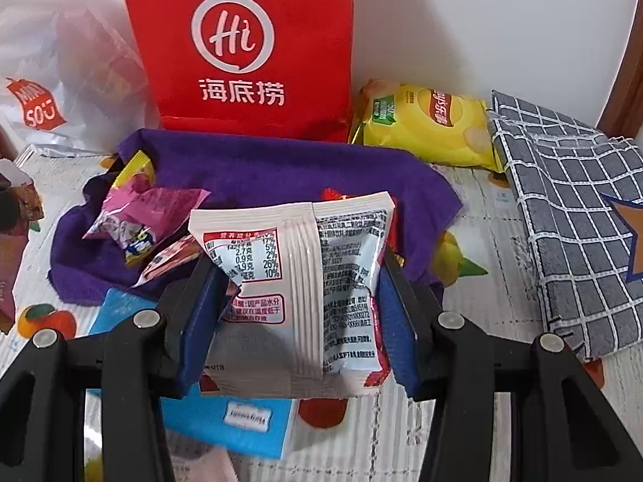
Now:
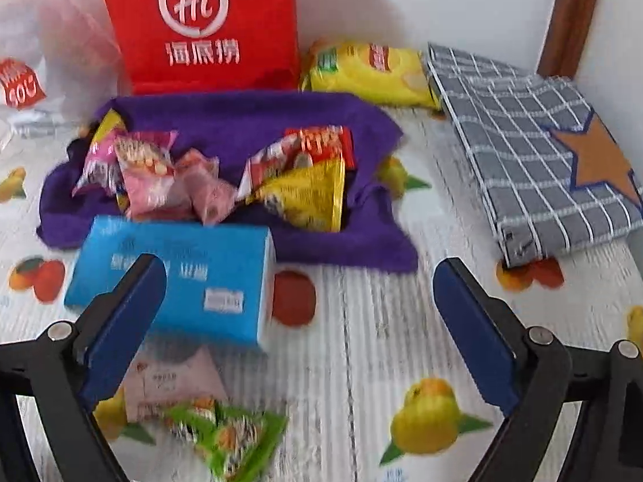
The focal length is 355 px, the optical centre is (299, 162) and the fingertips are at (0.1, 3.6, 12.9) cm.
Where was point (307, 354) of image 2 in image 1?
[331, 456]
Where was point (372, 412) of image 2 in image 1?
out of view
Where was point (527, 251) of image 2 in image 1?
[576, 355]
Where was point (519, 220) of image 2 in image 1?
[574, 321]
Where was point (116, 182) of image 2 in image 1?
[128, 239]
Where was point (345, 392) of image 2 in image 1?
out of view
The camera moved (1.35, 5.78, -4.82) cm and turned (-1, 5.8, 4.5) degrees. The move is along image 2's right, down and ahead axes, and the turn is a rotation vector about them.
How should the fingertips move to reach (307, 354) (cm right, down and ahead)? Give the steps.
In image 1: (331, 456)
Lens distortion: too large to triangulate
Estimated depth ≈ 23.8 cm
Right of the camera ≈ 0.6 cm
Down from the camera ≈ 14.4 cm
From the fingertips = (right, down, depth) − fingertips = (0.6, 14.4, 23.8) − (0.1, 3.6, 12.9) = (0.5, 10.8, 10.9) cm
Between the fingers? no
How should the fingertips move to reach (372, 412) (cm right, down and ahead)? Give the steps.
In image 1: out of view, so can't triangulate
Estimated depth ≈ 20.2 cm
Right of the camera ≈ 5.2 cm
Down from the camera ≈ 17.8 cm
From the fingertips = (right, down, depth) − fingertips = (5.2, 17.8, 20.2) − (0.1, 3.6, 12.9) = (5.1, 14.2, 7.3) cm
Between the fingers? no
